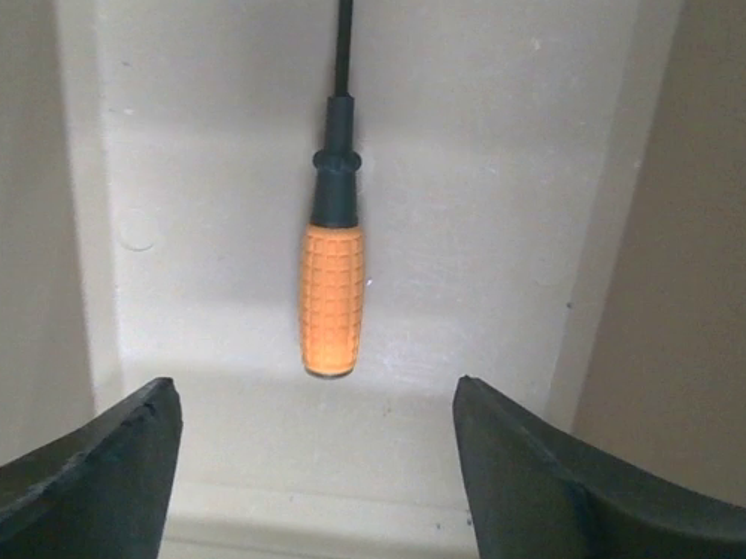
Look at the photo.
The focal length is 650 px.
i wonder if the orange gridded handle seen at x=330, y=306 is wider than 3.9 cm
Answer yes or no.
no
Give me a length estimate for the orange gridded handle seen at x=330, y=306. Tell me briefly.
Along its longest axis, the orange gridded handle seen at x=330, y=306 measures 5.5 cm.
